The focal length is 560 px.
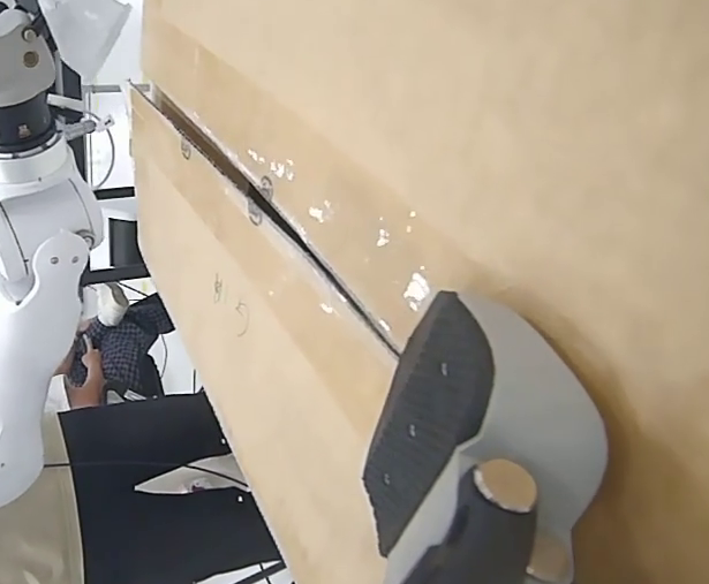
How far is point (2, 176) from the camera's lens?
0.364 meters

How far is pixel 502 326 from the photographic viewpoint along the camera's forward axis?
0.321 feet

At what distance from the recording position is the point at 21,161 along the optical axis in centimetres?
36.1

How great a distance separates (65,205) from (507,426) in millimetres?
417

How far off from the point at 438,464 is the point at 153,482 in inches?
34.43

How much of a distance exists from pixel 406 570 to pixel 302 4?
0.527 feet

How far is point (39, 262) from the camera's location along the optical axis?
0.408 metres

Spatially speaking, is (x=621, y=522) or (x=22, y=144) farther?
(x=22, y=144)

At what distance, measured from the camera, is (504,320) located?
0.099 m

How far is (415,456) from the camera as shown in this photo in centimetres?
9.6

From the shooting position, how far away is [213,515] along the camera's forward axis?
0.897 m

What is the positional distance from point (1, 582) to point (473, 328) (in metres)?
0.892

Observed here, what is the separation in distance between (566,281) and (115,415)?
87.4 centimetres

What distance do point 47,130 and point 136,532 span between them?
0.676 m

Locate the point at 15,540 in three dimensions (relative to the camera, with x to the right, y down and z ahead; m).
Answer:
(-0.471, 0.366, 0.698)

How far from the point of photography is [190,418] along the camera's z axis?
2.992 ft

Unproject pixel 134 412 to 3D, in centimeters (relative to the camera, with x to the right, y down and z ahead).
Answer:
(-35.7, 21.3, 86.2)

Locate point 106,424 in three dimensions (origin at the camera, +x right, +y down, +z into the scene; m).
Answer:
(-0.389, 0.226, 0.825)

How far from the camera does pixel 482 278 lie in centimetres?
12.6

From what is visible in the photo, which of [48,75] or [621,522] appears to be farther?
[48,75]
